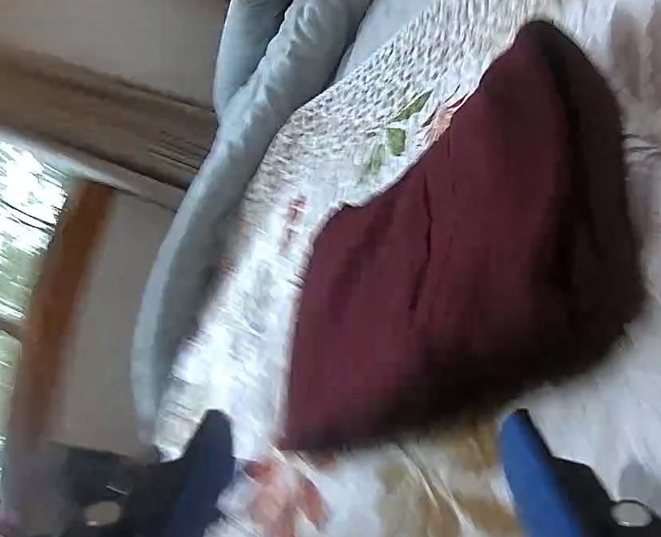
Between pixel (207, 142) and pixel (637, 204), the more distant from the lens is pixel (207, 142).
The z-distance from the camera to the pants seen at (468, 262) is 26.0 cm.
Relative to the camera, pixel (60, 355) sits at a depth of 146.4 cm.
